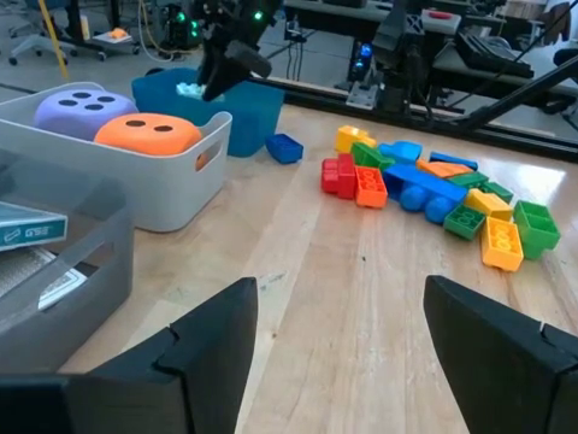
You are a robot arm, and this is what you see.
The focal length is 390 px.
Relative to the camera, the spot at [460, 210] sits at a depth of 43.2 cm.
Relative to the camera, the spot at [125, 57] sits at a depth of 344.6 cm.
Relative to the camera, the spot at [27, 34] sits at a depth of 339.9 cm.
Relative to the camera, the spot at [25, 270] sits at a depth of 27.9 cm.
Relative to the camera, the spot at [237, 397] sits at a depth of 8.6 cm.
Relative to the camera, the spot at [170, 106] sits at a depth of 52.3 cm.
